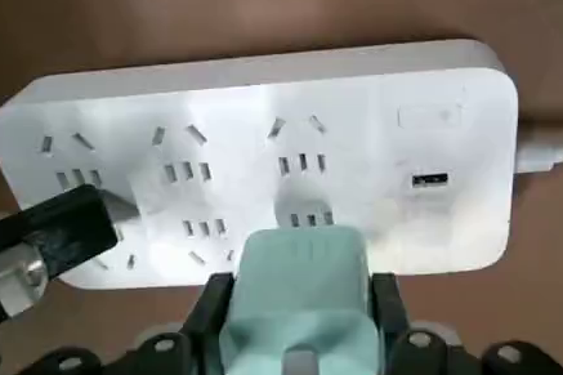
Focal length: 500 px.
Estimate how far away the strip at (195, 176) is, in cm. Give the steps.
Actual size: about 18.2 cm
Edges: (12, 191), (515, 150)
Apparent size = sqrt((515 - 12)^2 + (191 - 150)^2) = 505 px
Depth = focal length * actual size / apparent size = 500 * 18.2 / 505 = 18.0 cm
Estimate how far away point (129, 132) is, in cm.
17.0
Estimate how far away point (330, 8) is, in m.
0.176
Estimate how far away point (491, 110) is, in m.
0.163
